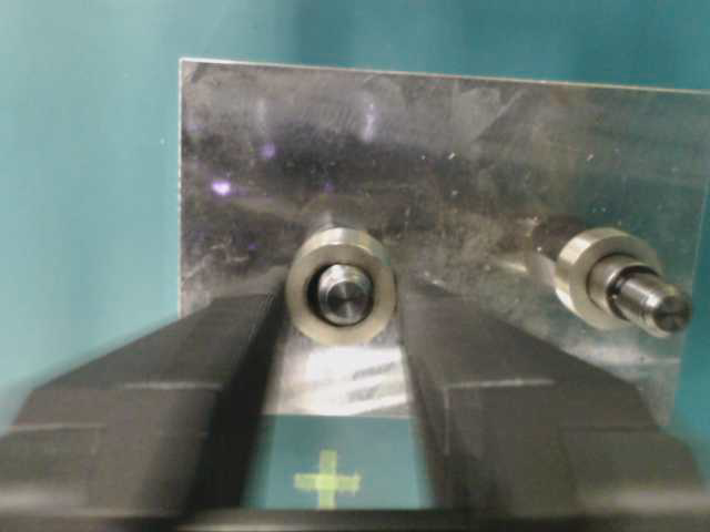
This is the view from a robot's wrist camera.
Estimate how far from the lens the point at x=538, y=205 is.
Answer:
Looking through the camera, the point at x=538, y=205 is about 20.4 cm away.
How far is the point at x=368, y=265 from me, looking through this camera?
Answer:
The point at x=368, y=265 lies at roughly 15.5 cm from the camera.
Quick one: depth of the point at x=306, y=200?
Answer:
The point at x=306, y=200 lies at roughly 20.1 cm from the camera.
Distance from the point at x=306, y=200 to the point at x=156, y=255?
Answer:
The segment joining the point at x=156, y=255 and the point at x=306, y=200 has a length of 5.7 cm.
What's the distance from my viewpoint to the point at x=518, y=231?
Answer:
Along the camera's viewing axis, the point at x=518, y=231 is 20.6 cm out.
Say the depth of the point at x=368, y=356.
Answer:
Measured from the camera, the point at x=368, y=356 is 21.1 cm away.
